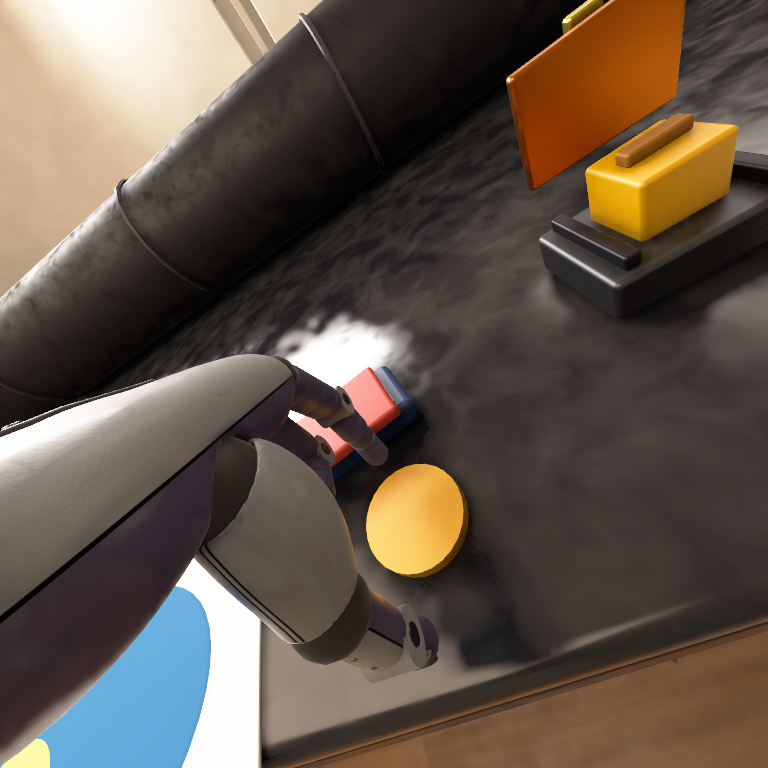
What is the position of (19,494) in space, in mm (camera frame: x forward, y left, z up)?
(44, 48, -15)

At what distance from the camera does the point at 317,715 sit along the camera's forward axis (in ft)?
0.556

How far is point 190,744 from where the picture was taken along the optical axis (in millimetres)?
190

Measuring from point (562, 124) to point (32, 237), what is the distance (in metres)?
3.372

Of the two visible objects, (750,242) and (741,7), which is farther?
(741,7)

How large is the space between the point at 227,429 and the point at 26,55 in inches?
120.75

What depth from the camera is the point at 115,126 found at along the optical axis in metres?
2.020

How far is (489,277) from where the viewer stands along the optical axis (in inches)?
12.21

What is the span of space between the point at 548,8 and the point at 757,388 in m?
0.718

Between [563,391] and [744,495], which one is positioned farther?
[563,391]

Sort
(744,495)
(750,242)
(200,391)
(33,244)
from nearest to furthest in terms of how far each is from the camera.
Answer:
(200,391) → (744,495) → (750,242) → (33,244)

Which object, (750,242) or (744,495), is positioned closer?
(744,495)

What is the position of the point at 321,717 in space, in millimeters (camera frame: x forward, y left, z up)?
(168, 31, -167)

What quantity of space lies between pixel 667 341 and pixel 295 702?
284 millimetres

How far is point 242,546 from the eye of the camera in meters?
0.072

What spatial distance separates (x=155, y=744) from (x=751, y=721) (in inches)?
32.96

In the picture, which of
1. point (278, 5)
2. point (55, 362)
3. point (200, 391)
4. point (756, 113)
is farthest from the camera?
point (278, 5)

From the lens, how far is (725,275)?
0.644 feet

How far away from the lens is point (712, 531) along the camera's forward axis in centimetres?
13.6

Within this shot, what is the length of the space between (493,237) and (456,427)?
0.224 m

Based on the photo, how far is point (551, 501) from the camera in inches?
6.80

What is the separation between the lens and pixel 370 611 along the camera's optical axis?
9.7cm

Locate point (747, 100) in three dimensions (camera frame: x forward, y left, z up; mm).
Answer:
(274, -296, 231)
